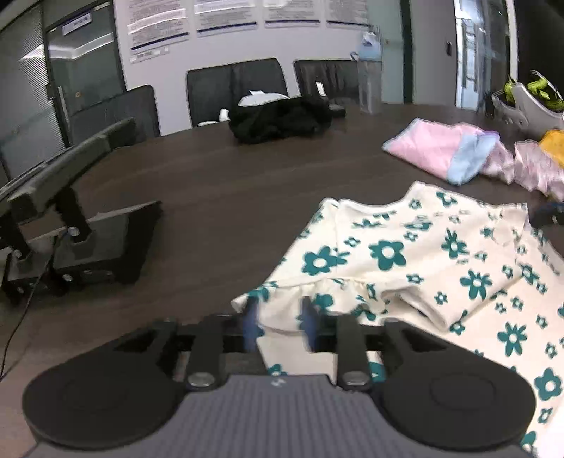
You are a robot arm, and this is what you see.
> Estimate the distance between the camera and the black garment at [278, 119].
52.7 centimetres
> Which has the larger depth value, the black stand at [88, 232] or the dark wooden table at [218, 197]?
The dark wooden table
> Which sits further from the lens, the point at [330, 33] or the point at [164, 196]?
The point at [330, 33]
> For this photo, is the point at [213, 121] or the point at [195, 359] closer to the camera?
The point at [195, 359]
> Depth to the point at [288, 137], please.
52.3 centimetres
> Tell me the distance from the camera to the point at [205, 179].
38.9 centimetres
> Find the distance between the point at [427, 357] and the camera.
6.4 centimetres
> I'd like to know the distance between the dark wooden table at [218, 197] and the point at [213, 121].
86.2 centimetres
